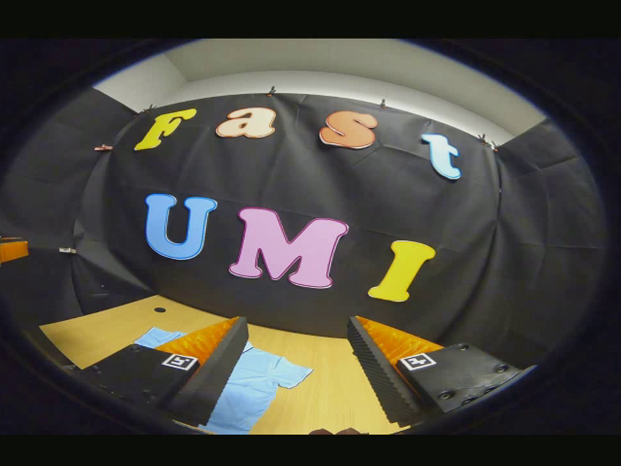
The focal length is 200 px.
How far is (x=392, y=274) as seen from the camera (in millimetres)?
673

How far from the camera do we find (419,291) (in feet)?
2.231

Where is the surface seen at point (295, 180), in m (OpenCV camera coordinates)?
(-0.046, -0.199, 0.628)

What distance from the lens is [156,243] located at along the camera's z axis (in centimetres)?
64.1

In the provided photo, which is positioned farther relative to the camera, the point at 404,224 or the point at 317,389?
the point at 404,224

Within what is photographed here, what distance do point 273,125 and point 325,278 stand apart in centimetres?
66.4

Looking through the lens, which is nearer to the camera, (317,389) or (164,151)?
(317,389)

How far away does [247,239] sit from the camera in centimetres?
65.6

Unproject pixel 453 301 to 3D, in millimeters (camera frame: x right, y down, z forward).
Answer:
(717, 352, 687)

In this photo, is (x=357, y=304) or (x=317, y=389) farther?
(x=357, y=304)

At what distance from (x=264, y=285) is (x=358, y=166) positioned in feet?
1.925

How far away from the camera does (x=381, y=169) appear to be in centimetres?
62.4

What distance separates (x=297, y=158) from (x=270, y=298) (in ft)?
1.911

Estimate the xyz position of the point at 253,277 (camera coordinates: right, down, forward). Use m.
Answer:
(-0.206, 0.184, 0.678)

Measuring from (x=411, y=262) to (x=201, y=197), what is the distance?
83.4 centimetres

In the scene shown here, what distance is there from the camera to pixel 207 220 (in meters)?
0.645

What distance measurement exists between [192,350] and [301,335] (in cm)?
78.0

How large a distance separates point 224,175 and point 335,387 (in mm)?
910

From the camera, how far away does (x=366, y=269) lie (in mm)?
673

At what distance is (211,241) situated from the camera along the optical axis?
0.655 m

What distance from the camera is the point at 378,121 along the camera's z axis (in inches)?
23.64
